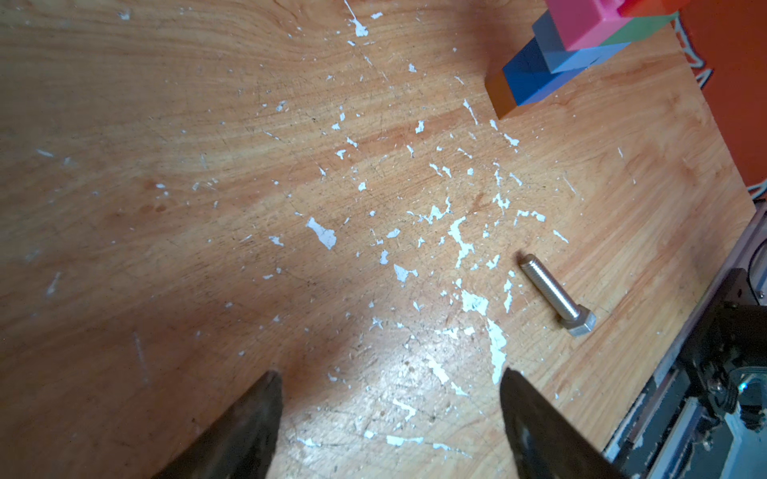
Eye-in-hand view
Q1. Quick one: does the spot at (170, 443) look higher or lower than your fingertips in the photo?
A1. lower

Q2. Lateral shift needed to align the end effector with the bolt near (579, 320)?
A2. right 5.6 in

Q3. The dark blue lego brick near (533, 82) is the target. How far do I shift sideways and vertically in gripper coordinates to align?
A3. right 4.3 in and up 3.6 in

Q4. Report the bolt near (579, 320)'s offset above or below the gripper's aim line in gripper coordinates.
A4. down 2.2 in

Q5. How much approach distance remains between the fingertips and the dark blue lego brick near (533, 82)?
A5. 6.4 in

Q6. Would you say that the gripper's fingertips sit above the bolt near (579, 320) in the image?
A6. no

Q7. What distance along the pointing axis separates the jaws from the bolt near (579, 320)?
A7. 3.4 in

